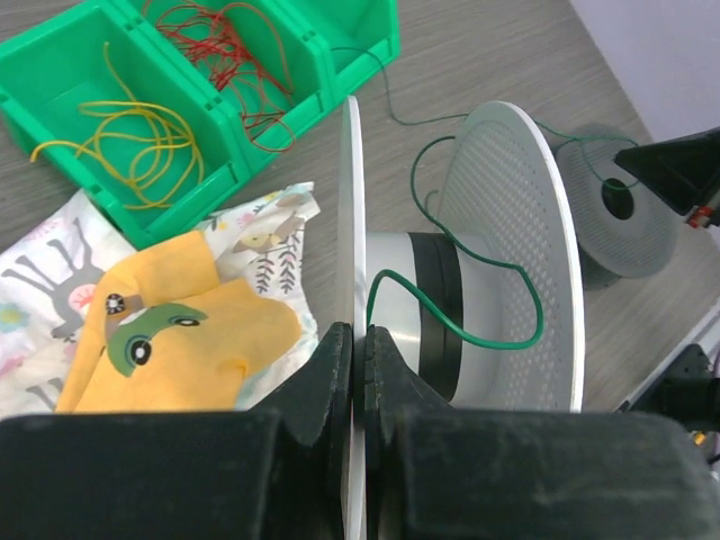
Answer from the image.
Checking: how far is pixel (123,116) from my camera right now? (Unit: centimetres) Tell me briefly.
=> Roughly 44.3 cm.
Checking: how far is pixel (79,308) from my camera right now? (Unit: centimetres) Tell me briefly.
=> Roughly 37.1 cm.
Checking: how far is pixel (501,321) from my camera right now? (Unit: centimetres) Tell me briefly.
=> Roughly 17.8 cm.
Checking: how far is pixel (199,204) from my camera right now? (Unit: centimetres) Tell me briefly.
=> Roughly 41.6 cm.
